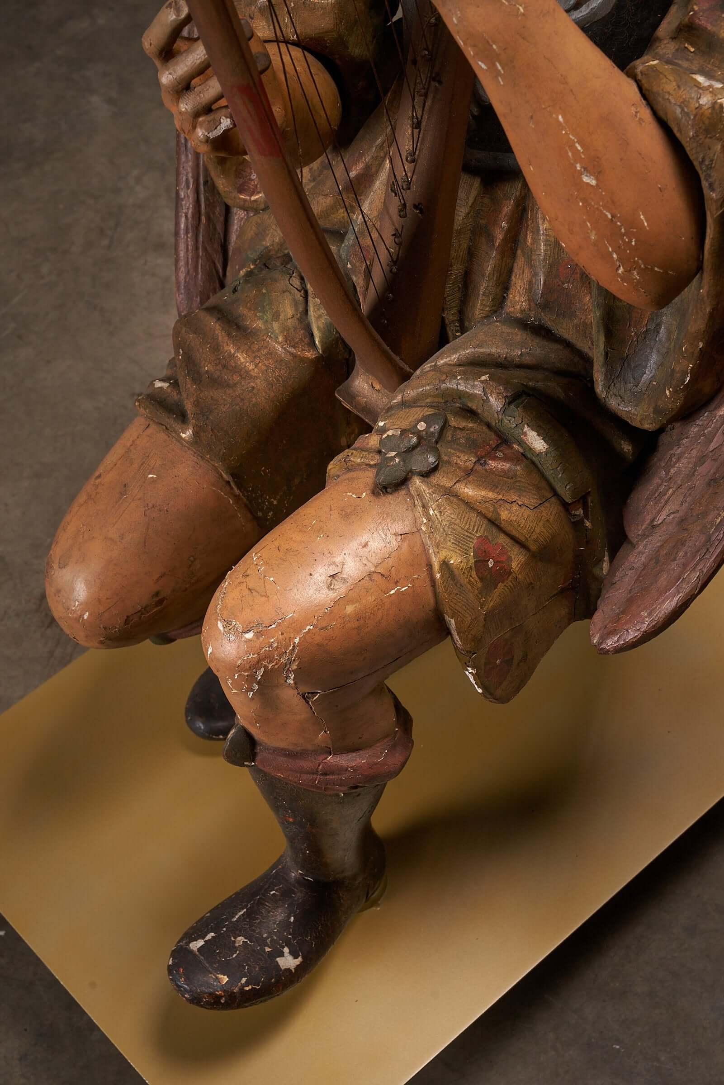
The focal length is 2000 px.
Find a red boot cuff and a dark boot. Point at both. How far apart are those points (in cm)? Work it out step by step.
Red boot cuff: at (337, 763), depth ≈ 140.0 cm
Dark boot: at (286, 899), depth ≈ 153.3 cm
Difference in the image plane ≈ 12.6 cm
Depth difference = 153.3 - 140.0 = 13.3 cm
Distance = sqrt(difference in the image plane^2 + depth difference^2) = sqrt(12.6^2 + 13.3^2) = 18.3 cm
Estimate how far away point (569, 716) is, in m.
1.707
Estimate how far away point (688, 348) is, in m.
1.259
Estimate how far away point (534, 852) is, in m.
1.620
